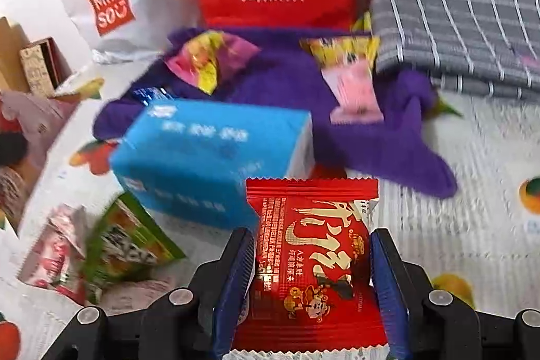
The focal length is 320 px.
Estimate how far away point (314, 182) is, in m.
0.129
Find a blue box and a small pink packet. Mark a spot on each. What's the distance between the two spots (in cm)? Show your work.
Blue box: pixel (187, 155), depth: about 22.2 cm
Small pink packet: pixel (54, 261), depth: about 19.2 cm
Difference across the image: about 15.1 cm
Depth difference = 22.2 - 19.2 = 3.0 cm
Total distance = sqrt(difference across the image^2 + depth difference^2) = sqrt(15.1^2 + 3.0^2) = 15.4 cm
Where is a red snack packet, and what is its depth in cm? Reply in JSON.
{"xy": [311, 294], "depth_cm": 9.8}
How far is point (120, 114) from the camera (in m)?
0.312
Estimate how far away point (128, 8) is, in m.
0.399
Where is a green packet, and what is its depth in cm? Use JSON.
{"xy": [127, 245], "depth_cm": 19.0}
